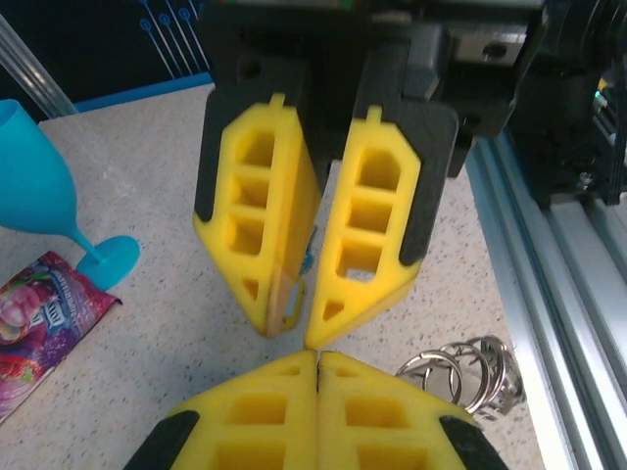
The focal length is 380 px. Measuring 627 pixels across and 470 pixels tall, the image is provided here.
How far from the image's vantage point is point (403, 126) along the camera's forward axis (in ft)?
0.31

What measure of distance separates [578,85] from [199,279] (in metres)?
0.35

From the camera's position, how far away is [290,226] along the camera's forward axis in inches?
4.24

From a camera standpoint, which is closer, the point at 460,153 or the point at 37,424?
the point at 460,153

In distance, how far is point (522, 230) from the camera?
299mm

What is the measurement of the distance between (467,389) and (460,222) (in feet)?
0.45

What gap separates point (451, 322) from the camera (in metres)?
0.26

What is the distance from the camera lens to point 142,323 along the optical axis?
332 mm

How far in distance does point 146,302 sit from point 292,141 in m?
0.30

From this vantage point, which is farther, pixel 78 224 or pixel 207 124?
pixel 78 224

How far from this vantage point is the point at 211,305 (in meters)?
0.33

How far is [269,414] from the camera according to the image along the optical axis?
7.3 centimetres

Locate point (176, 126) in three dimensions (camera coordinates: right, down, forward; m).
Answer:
(-0.200, -0.157, 0.555)

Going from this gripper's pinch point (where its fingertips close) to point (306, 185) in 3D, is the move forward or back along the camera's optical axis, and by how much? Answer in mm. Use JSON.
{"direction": "forward", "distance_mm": 26}

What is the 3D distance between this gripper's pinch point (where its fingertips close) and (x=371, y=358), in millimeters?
179

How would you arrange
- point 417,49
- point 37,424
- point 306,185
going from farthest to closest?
point 37,424, point 306,185, point 417,49

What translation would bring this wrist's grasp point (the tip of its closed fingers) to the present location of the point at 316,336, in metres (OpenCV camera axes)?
(0.000, -0.008, 0.006)

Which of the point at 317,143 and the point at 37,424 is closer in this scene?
the point at 317,143

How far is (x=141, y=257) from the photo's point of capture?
38.9cm

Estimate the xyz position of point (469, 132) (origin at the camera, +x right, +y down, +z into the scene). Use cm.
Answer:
(5.3, -3.4, 12.8)

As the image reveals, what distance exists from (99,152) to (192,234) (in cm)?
29.1

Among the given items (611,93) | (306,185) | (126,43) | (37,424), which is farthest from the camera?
(126,43)

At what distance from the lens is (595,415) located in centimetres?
21.1

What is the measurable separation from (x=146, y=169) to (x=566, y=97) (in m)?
0.47

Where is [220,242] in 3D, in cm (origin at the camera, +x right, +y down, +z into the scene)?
(-2.5, 0.2, 10.3)

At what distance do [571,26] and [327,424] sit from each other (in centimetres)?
31.0

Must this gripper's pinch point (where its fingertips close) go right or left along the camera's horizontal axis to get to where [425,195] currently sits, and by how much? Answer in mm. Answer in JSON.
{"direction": "right", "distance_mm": 26}
